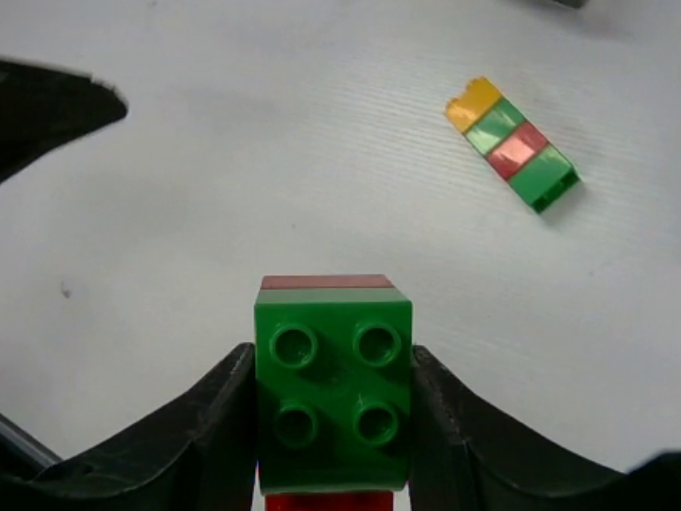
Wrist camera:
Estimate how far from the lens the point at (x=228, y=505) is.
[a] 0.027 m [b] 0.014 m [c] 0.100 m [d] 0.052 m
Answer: c
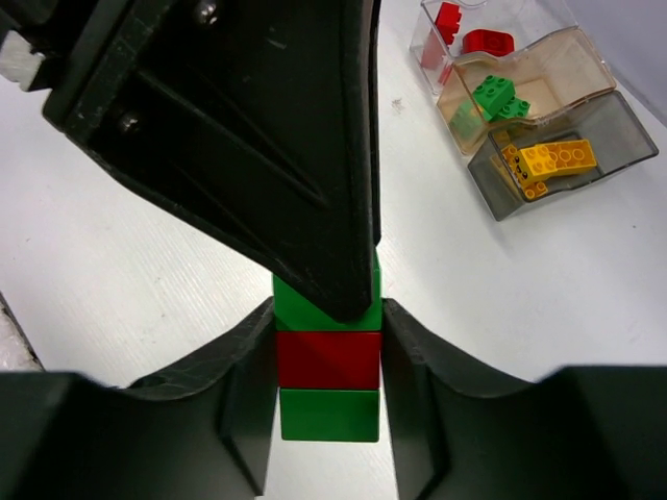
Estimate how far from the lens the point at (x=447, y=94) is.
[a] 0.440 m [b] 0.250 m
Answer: a
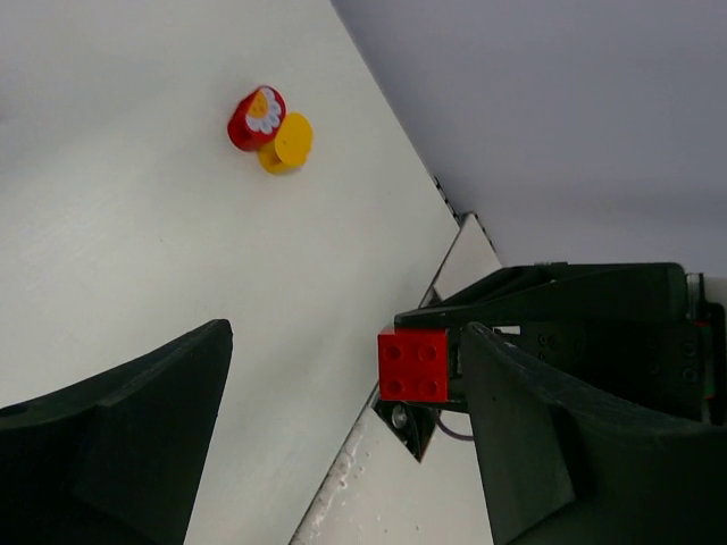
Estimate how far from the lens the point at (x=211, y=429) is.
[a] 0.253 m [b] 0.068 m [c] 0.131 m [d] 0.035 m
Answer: c
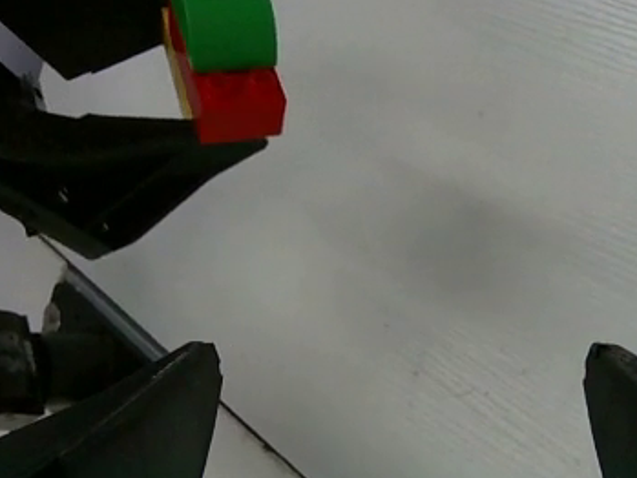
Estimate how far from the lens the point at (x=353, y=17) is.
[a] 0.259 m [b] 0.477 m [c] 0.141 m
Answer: b
